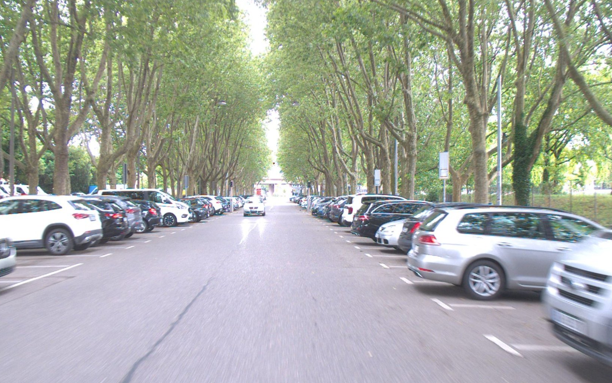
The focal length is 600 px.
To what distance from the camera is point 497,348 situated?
6265 millimetres

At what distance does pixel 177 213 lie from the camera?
31.5 m

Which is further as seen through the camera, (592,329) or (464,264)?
(464,264)

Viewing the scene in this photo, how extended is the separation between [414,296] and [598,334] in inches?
184

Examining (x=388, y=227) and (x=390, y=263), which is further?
(x=388, y=227)

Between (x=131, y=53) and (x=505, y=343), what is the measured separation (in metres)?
21.0

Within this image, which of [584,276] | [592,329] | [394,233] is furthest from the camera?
[394,233]

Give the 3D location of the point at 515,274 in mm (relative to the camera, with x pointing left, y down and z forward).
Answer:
(-3264, 1240, 9412)

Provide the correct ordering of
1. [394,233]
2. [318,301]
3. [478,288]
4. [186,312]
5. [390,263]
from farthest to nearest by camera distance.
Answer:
[394,233]
[390,263]
[478,288]
[318,301]
[186,312]

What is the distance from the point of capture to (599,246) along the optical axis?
5.41 m

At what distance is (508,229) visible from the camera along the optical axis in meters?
9.58

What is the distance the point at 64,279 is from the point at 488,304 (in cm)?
760

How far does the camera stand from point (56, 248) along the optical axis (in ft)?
53.3

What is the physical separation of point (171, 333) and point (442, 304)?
4.18m

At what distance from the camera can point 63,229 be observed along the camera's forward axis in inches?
644

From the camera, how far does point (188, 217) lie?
31717 mm

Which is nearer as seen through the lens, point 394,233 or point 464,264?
point 464,264

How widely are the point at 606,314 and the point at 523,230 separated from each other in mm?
6410

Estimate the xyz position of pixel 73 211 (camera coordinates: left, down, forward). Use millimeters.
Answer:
(6396, 525, 16456)

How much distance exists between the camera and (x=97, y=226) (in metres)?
17.3

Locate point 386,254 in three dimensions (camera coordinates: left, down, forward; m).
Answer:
(-2.21, 1.66, 16.54)

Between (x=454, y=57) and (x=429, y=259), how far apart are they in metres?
16.3

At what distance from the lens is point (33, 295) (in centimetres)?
943
